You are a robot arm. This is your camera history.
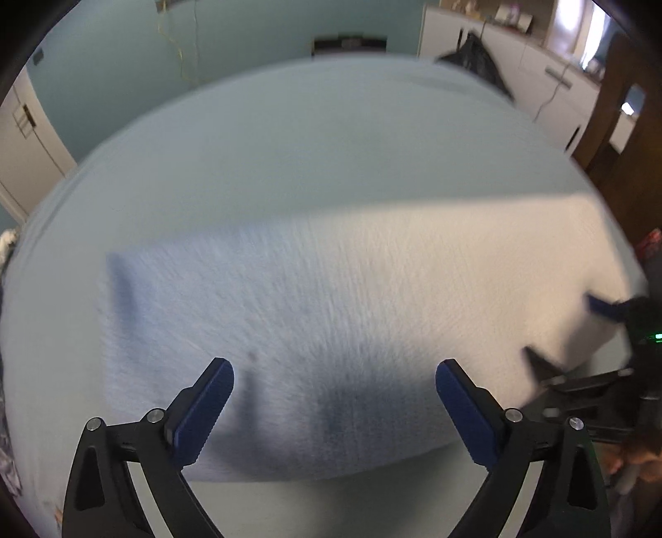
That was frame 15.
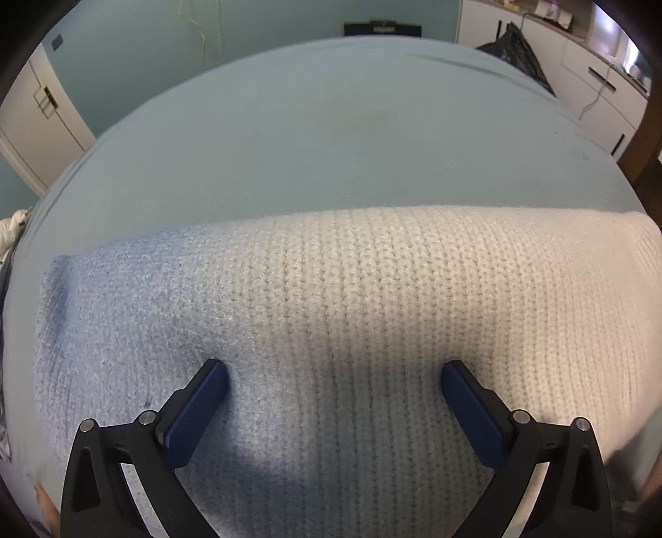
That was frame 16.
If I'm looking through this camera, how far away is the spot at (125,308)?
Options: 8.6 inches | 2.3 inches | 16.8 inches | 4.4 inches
4.4 inches

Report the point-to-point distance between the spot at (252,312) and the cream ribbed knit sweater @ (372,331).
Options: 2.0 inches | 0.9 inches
2.0 inches

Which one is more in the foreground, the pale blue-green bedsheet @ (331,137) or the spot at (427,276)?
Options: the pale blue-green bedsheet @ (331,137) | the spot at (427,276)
the spot at (427,276)

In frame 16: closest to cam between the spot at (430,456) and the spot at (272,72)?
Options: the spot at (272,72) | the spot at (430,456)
the spot at (430,456)

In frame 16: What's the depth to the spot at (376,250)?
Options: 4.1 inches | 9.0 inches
4.1 inches

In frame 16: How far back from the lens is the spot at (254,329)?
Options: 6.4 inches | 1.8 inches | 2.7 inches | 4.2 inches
4.2 inches

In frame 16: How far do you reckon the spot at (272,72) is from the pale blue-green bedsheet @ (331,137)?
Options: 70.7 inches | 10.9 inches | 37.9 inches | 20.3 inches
10.9 inches

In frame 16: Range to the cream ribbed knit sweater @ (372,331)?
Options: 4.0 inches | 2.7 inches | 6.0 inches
4.0 inches

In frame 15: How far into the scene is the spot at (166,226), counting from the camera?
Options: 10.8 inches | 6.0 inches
10.8 inches

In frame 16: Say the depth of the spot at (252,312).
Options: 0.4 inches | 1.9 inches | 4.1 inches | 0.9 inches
4.1 inches

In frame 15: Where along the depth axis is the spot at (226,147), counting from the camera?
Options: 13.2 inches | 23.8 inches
13.2 inches

